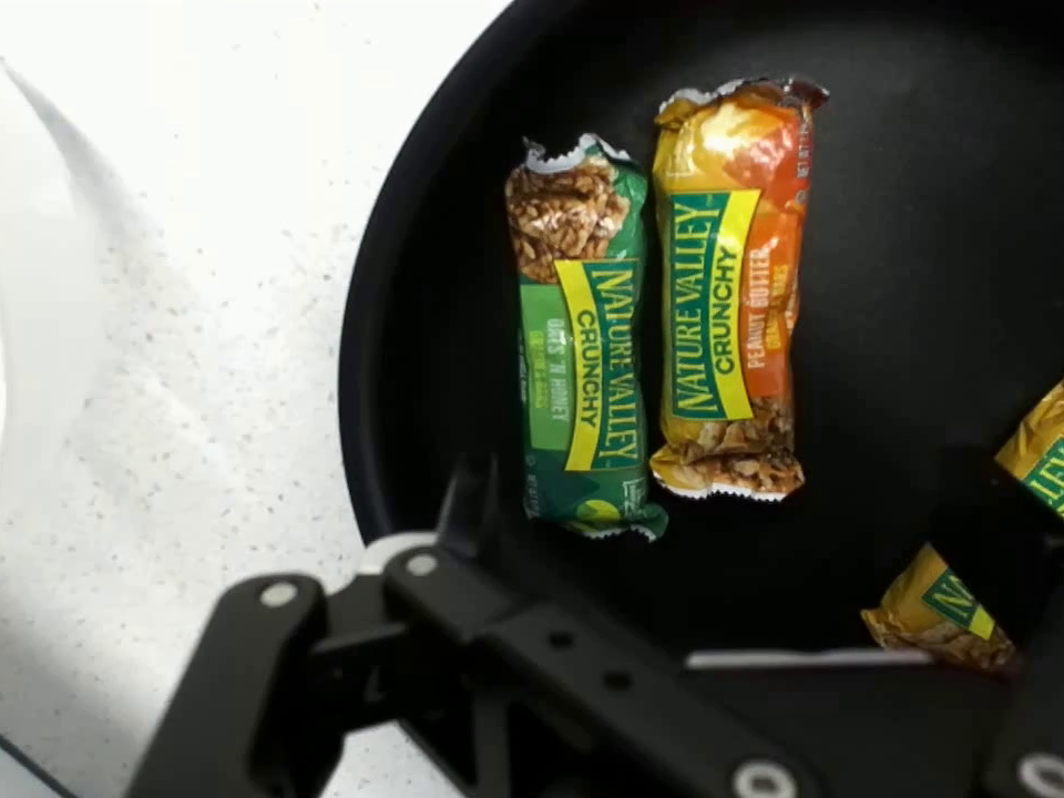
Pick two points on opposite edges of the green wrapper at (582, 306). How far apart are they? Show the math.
Actual size: about 12.1 cm
Edges: (574, 149), (595, 536)
Size in the image = sqrt((595 - 574)^2 + (536 - 149)^2) = 388 px
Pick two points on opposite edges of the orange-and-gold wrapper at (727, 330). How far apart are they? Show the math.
Actual size: about 12.0 cm
Edges: (717, 493), (743, 82)
Size in the image = sqrt((743 - 717)^2 + (493 - 82)^2) = 412 px
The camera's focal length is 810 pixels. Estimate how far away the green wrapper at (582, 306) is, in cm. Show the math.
Depth = focal length * actual size / size in the image = 810 * 12.1 / 388 = 25.3 cm
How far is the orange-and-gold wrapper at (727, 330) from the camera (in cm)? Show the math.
Depth = focal length * actual size / size in the image = 810 * 12.0 / 412 = 23.6 cm
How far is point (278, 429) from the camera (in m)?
0.293
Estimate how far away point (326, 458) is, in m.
0.295
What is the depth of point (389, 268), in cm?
20.9
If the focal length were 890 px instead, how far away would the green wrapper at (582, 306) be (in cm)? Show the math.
Depth = focal length * actual size / size in the image = 890 * 12.1 / 388 = 27.8 cm
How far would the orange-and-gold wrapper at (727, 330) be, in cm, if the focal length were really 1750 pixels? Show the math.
Depth = focal length * actual size / size in the image = 1750 * 12.0 / 412 = 51.0 cm
